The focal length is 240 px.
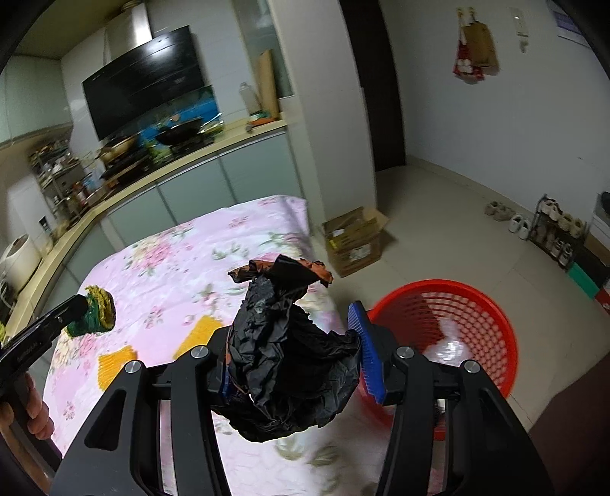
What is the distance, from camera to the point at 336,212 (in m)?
1.212

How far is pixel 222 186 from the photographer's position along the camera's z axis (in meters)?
1.174

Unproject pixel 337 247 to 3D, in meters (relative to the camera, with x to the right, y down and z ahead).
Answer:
(0.164, -0.015, 1.117)

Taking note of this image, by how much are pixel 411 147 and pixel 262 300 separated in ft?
8.359

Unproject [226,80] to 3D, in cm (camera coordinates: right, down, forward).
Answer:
(-53.8, -120.0, 127.2)

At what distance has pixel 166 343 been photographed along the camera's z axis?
282mm

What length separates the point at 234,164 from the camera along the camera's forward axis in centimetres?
113.7

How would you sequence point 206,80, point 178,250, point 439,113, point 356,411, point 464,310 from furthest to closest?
point 439,113 > point 206,80 > point 178,250 > point 464,310 > point 356,411

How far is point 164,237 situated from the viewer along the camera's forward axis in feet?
1.714

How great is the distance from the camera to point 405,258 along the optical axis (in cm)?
122.6

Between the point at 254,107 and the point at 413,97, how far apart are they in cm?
147.1

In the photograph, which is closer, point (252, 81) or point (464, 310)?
point (464, 310)

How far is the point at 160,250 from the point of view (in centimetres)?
48.2

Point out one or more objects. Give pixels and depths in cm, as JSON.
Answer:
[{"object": "red basket", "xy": [492, 317], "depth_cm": 22.3}]

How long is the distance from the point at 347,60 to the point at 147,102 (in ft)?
4.150

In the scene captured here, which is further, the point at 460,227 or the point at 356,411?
the point at 460,227

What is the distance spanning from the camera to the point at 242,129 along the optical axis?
1.209 meters

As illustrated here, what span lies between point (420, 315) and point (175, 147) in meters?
1.497
